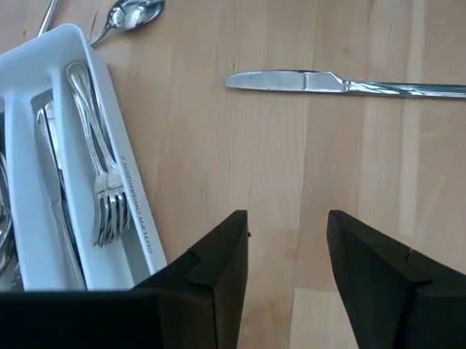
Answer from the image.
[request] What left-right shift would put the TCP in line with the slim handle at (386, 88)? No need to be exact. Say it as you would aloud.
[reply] Right: four inches.
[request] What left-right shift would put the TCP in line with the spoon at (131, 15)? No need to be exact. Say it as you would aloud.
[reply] Left: six inches.
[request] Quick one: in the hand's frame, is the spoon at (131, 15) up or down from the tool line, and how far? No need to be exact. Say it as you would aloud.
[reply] Up: four inches.
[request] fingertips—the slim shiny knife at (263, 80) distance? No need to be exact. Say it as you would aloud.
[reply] Nine inches.
